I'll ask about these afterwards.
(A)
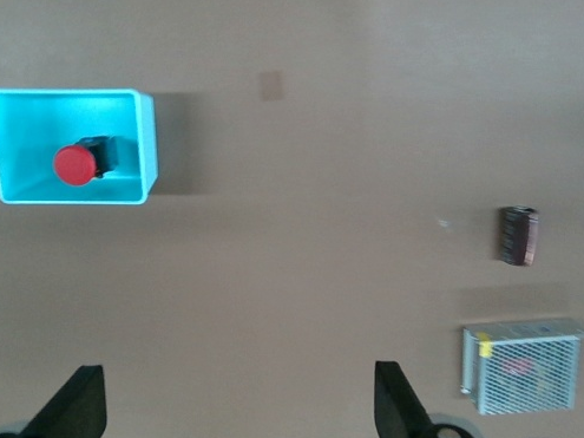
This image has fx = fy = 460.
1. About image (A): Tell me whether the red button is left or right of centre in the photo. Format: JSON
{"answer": "left"}
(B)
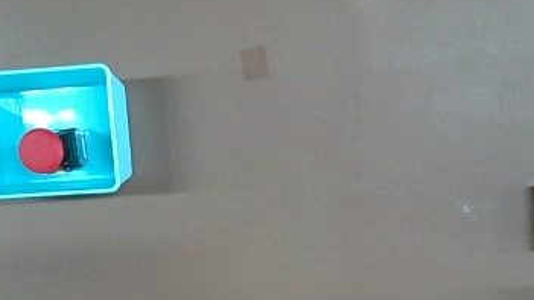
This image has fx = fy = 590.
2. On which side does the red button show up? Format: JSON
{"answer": "left"}
